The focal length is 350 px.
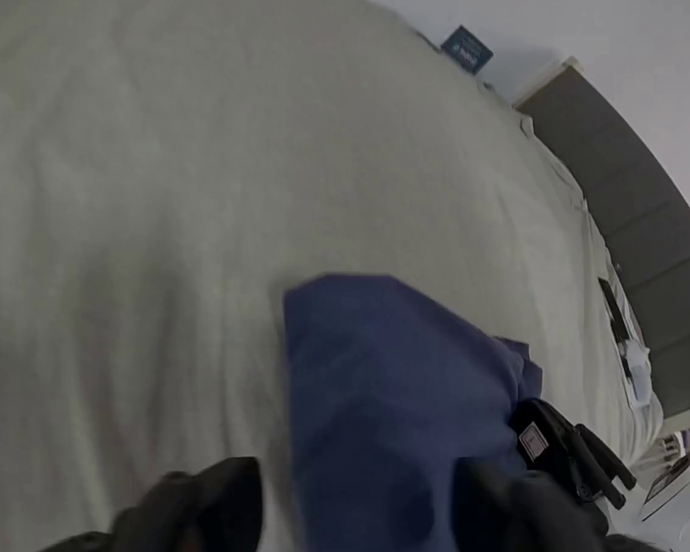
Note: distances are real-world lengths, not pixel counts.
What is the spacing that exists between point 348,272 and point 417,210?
117 millimetres

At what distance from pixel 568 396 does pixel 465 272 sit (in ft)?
0.669

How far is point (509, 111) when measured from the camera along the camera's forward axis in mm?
938

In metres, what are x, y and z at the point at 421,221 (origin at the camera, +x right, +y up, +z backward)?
(0.064, 0.046, -0.285)

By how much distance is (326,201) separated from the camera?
0.226 m

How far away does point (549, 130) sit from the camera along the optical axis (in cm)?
94.4

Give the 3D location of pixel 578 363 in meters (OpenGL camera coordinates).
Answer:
(0.304, -0.108, -0.373)

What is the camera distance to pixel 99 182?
0.452ft

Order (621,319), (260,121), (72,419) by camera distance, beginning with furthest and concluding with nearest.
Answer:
(621,319) → (260,121) → (72,419)

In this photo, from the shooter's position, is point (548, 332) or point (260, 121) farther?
point (548, 332)

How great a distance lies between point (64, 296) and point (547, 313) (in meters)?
0.444

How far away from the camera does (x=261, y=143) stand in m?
0.216

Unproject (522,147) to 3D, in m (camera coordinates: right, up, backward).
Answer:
(0.419, 0.319, -0.727)

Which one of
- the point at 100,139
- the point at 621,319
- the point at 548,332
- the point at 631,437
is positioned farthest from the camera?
the point at 621,319

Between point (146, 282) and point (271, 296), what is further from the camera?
point (271, 296)

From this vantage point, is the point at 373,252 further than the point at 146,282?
Yes

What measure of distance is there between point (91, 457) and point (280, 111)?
247mm

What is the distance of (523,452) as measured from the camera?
0.643 feet

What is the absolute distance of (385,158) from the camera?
0.301 metres

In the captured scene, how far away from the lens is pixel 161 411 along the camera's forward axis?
113mm

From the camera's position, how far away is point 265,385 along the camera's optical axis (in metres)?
0.144

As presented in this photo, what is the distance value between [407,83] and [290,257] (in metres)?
0.406

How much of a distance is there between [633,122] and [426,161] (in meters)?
1.697
